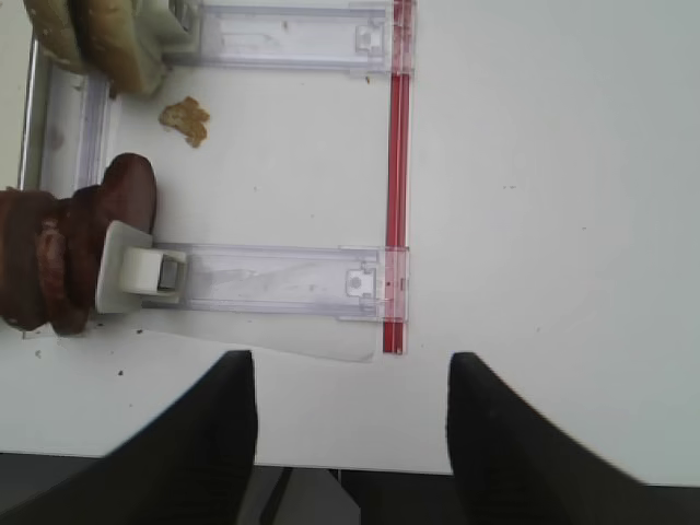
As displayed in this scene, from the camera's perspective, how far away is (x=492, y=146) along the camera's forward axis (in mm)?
282

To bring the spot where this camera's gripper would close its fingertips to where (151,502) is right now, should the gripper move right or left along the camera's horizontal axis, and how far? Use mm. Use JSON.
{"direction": "left", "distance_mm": 24}

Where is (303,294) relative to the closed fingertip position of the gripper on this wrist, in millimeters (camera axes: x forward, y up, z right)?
(156, 8, -25)

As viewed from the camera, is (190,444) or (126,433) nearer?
(190,444)

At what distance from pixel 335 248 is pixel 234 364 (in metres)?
0.171

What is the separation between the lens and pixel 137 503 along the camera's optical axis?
0.213 feet

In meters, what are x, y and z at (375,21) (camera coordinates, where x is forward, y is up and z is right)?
(0.291, 0.122, 0.012)

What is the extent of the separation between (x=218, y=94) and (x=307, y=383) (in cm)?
16.0

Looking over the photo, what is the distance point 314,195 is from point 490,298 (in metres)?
0.106

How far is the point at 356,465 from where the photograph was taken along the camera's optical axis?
10.47 inches

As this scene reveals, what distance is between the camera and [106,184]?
0.767 ft

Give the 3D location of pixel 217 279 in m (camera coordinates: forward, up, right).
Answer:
(0.277, -0.017, -0.070)

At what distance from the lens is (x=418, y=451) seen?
0.872 feet

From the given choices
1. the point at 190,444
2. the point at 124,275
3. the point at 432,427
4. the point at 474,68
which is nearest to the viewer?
the point at 190,444

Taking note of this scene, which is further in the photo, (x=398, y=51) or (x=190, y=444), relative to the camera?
(x=398, y=51)

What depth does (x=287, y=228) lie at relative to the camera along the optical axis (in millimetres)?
279

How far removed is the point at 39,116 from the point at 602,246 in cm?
29.8

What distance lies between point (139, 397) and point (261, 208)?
0.114 meters

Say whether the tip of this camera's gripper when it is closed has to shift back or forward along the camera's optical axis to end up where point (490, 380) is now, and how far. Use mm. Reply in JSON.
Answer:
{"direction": "back", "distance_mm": 18}

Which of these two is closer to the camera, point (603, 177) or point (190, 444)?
point (190, 444)

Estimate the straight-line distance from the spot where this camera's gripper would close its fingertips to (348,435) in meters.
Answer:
0.160

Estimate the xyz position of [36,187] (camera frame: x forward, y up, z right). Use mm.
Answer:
(276, 30, -162)

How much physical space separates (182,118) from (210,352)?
12.5cm

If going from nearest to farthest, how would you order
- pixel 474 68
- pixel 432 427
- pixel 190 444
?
pixel 190 444 < pixel 432 427 < pixel 474 68

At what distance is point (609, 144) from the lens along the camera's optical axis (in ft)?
0.922

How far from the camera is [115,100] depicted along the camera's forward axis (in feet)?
0.949

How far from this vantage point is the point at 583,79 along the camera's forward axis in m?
0.285
